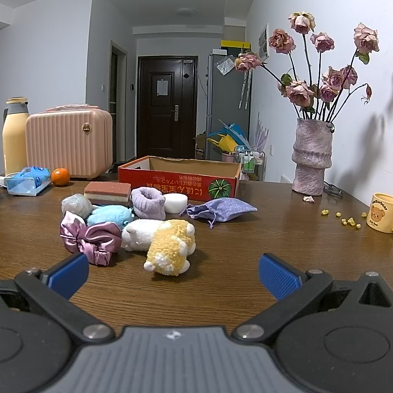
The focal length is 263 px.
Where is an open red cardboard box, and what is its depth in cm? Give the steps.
Position in the image: (179, 179)
Endpoints: (117, 174), (239, 184)
Apparent span = √((239 - 117)² + (184 - 174)²) = 122 px
Physical span ≈ 33.0 cm
Distance = focal length · physical span / apparent span = 263 · 33.0 / 122 = 71.1 cm
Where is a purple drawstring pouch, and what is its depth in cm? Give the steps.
Position in the image: (221, 209)
Endpoints: (215, 199), (222, 222)
Apparent span = √((222 - 215)² + (222 - 199)²) = 24 px
Physical span ≈ 5.3 cm
Distance = focal length · physical span / apparent span = 263 · 5.3 / 24 = 58.1 cm
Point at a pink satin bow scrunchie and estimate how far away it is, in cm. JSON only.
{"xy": [89, 238], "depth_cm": 37.8}
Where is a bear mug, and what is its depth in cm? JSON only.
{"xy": [388, 213], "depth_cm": 46.2}
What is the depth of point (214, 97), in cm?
313.1
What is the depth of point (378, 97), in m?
0.59
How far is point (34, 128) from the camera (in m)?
0.80
